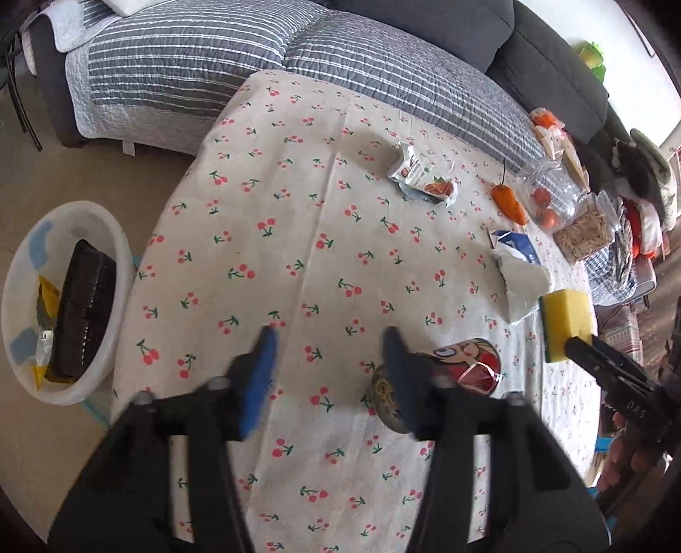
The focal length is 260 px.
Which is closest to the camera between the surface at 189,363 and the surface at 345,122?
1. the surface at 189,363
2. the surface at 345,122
1.
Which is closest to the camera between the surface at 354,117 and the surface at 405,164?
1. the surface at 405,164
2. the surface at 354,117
1.
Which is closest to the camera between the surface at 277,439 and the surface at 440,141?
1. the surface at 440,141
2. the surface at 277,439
2.
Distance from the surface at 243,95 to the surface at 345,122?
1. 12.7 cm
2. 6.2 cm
1.
